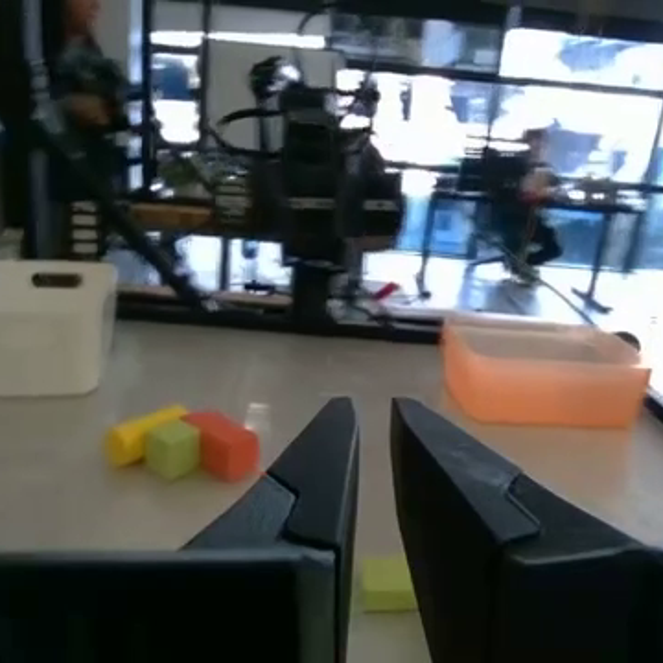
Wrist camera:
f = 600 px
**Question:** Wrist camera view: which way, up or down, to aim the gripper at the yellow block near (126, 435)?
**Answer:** down

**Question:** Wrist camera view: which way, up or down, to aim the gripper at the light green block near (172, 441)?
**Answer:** down

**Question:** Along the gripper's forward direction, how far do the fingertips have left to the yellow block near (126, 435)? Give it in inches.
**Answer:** 10.9

